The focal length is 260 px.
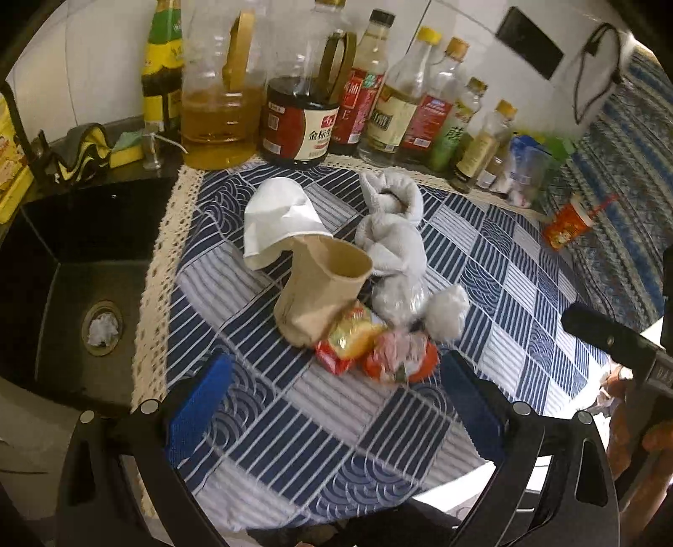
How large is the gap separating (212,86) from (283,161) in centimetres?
14.8

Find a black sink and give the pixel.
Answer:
(84, 294)

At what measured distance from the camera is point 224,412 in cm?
17.2

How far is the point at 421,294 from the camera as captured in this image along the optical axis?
0.24 m

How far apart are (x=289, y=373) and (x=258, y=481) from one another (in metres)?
0.10

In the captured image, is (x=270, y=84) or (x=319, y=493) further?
(x=270, y=84)

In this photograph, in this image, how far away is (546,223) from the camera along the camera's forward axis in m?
0.53

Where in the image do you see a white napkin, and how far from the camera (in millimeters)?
(277, 219), 235 millimeters

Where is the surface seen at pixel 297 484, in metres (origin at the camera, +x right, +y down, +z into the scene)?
(-0.031, 0.165, 0.154)

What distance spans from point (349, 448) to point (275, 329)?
0.12 meters

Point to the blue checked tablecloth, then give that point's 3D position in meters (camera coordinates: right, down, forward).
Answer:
(303,421), at (-0.027, 0.120, 0.186)

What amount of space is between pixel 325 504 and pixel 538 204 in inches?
30.52

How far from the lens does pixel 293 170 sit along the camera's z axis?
0.34 m

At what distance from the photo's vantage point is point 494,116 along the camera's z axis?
31.6cm

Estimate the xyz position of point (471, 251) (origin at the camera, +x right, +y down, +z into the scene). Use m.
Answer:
(0.203, -0.035, 0.353)

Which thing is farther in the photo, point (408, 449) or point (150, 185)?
point (150, 185)

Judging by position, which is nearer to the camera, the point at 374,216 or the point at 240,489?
the point at 240,489

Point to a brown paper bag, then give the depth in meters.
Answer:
(319, 290), 0.170 meters

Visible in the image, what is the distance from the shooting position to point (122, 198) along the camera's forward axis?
28.4cm

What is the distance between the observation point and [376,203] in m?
0.29

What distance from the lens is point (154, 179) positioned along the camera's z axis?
0.28 m
